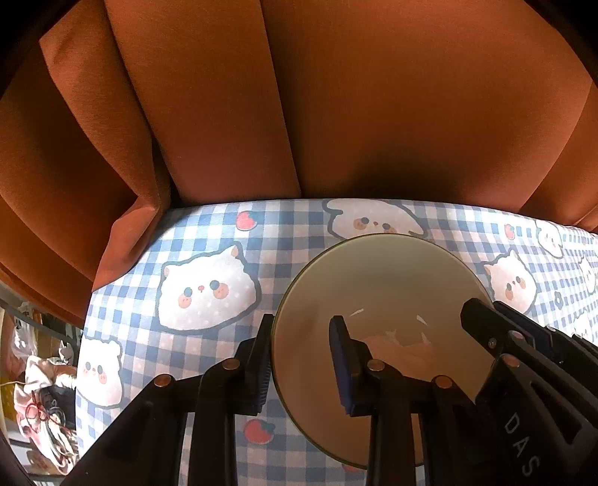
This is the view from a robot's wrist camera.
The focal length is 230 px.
Work out how far the spot at (x=132, y=284) is from the blue checked tablecloth near (x=209, y=232). Report lengths in m. A rough figure will do. Reply in plain English. The actual distance between the spot at (x=132, y=284) and the blue checked tablecloth near (x=209, y=232) is close to 0.11 metres.
Give the depth of the pale olive bowl near (x=381, y=283) relative to the camera. Report lengths in m. A rough figure will do. Reply in plain English. The pale olive bowl near (x=381, y=283) is at a depth of 0.13 metres.
